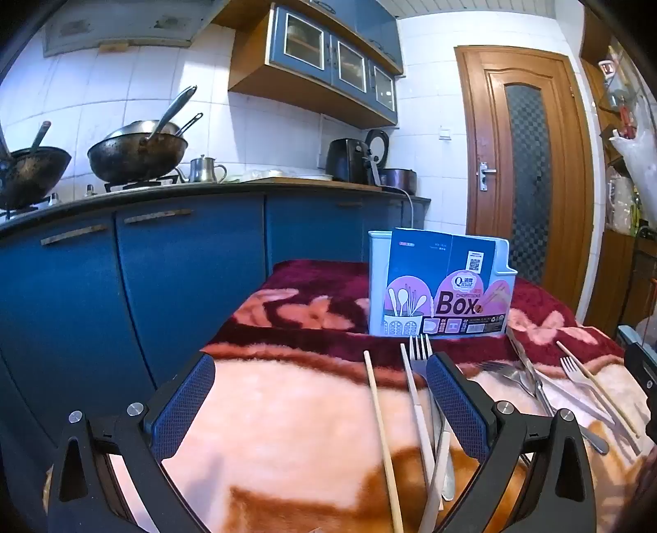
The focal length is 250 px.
In this picture, how far from the camera is the spot at [447, 374] in centimeters? A rough figure will do. Number only.
Answer:
9
Judging from the image, how far is the spot at [266, 65] from the spot at [351, 203] in centimeters? A rough figure will do. Number only.
Answer:
67
Tell me the distance from the viewpoint to the spot at [351, 203]. Use centimeters. A rough figure will do. Number only.
Answer:
91
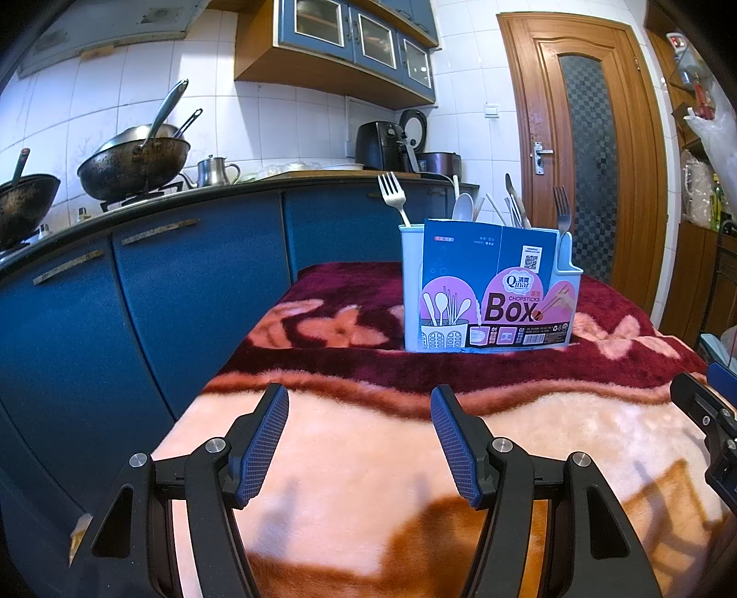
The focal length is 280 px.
In this picture, how far from the camera is the spot at [181, 256] in centimeters? A rough figure will do. Number only.
Answer:
45
Judging from the image, how far is the spot at [306, 519] from the spot at [511, 138] in centimeters? A rough figure will do. Number only.
Answer:
169
Tell me the distance from the viewpoint to the spot at [160, 368]. Use centimeters. A rough figure will do. Number only.
Answer:
45
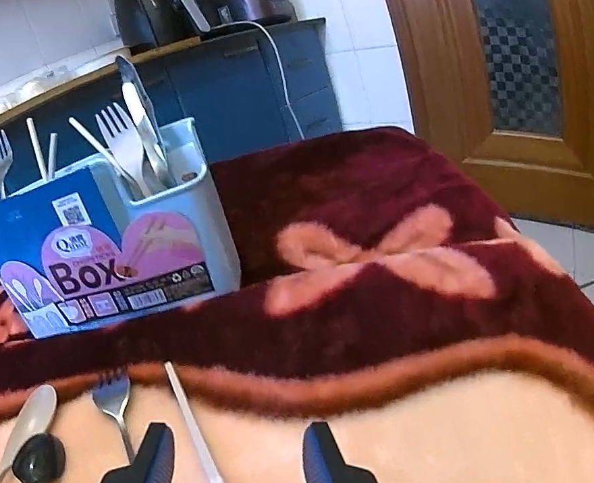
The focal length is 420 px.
In this picture, how far from the camera is the spot at [541, 408] in centimeters? A rough figure will do. Number only.
Answer:
15
Judging from the image, how far is the spot at [454, 461] from the spot at [365, 28] in centimeters? A rough figure will do. Number only.
Answer:
151
Tell me the distance from the viewpoint to the spot at [70, 262]. Use centimeters. A rough figure will do. Number only.
Answer:
25
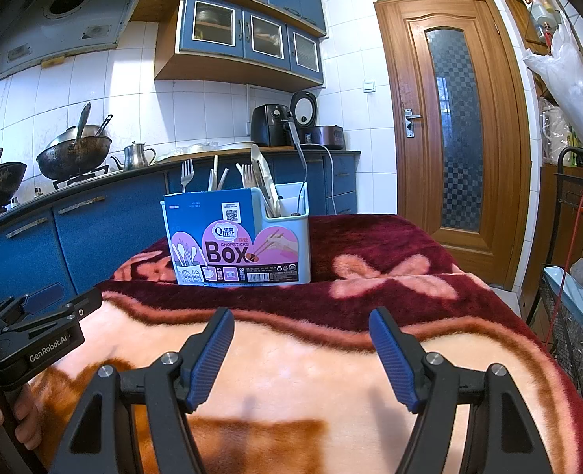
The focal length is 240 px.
In this picture, how far from the camera is the spot at [165, 402] in centimeters? A rough figure will do. Number only.
Answer:
5
Judging from the image, how far is the spot at [191, 424] from the spot at [165, 402] in centimeters? A rough figure will do. Number only.
Answer:
9
Tell me the distance from the viewpoint to the spot at [457, 265]. Use centimeters. A rough figure will do. Number only.
Answer:
30
